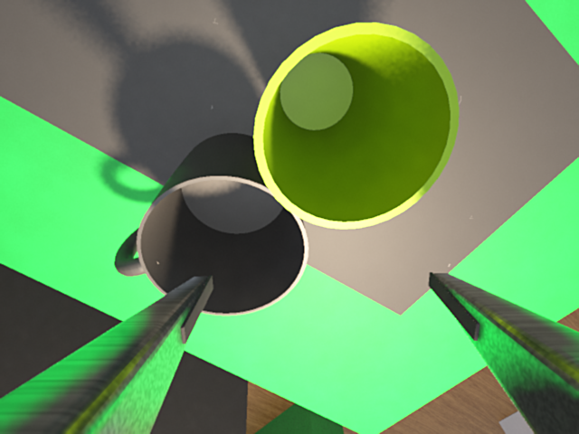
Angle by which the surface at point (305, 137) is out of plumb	6°
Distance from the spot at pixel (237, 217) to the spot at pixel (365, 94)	12.0 centimeters
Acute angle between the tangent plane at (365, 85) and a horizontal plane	84°
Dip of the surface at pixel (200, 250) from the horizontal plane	87°
